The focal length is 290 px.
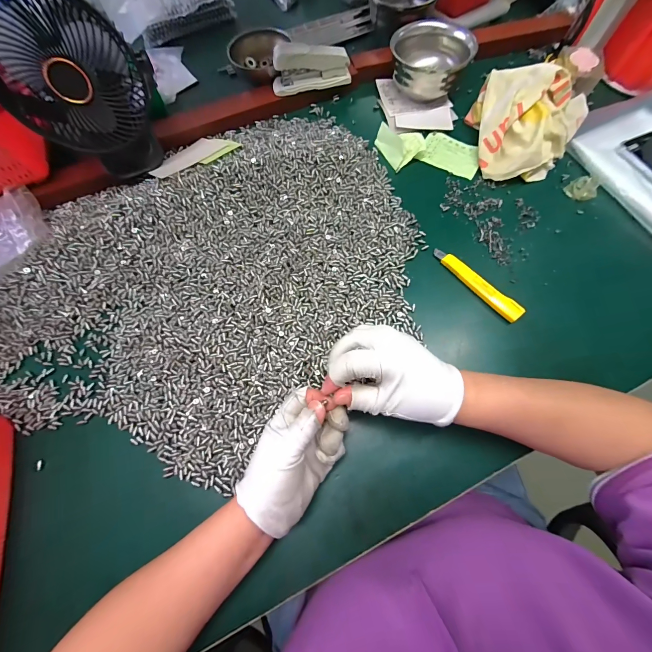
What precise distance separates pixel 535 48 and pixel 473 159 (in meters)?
0.304

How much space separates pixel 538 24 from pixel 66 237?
84.5 centimetres

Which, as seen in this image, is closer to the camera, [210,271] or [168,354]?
[168,354]

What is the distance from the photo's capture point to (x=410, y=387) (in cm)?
24.3

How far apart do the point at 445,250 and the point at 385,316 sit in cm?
12.8

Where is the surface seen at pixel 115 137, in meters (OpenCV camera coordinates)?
(-0.268, -0.241, 0.372)

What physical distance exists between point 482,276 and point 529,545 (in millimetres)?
282

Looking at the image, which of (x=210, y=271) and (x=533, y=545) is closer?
(x=533, y=545)

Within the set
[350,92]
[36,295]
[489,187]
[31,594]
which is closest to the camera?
[31,594]

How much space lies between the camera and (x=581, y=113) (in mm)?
422

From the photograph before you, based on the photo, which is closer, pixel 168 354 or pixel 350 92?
pixel 168 354

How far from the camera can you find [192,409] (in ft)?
1.062

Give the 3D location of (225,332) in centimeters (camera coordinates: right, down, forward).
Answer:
(-12.0, 0.8, 34.7)

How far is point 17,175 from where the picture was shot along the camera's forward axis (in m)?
0.403

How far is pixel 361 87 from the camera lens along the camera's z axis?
1.625 ft

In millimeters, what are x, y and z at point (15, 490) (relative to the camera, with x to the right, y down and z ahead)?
(-319, 169, 300)

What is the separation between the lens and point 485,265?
0.382m

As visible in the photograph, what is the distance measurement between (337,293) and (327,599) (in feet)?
0.997

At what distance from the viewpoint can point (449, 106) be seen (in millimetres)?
480

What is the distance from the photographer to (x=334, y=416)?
26.1 cm

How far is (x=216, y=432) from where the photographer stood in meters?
0.312

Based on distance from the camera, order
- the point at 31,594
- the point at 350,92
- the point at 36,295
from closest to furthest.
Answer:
the point at 31,594 < the point at 36,295 < the point at 350,92

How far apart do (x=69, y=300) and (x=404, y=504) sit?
46.4 centimetres
